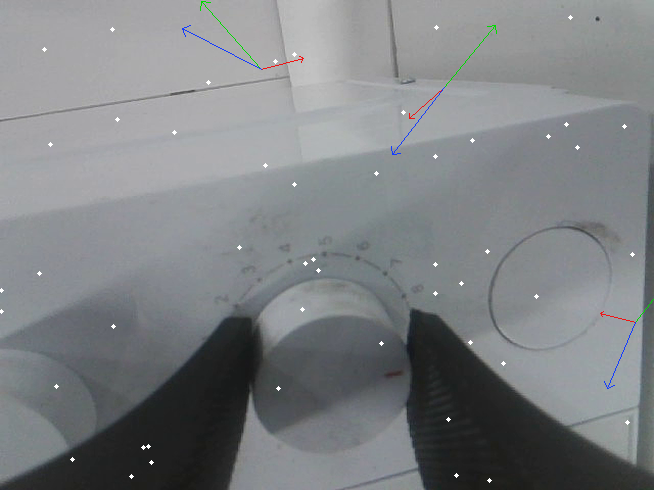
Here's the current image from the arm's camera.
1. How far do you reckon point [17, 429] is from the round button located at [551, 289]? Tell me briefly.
Best guess: 130mm.
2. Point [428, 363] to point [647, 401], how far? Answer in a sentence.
It's about 119mm.
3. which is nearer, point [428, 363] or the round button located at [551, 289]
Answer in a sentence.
Point [428, 363] is the nearer one.
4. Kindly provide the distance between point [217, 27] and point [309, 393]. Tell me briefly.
Looks like 817mm.
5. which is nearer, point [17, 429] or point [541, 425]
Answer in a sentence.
The closer one is point [541, 425].
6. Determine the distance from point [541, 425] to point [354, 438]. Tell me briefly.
Around 54mm.
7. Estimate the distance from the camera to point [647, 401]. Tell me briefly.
Looks like 173mm.
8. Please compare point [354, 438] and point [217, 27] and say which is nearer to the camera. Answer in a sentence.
Point [354, 438] is the nearer one.
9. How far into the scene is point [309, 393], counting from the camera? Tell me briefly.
Close to 112mm.
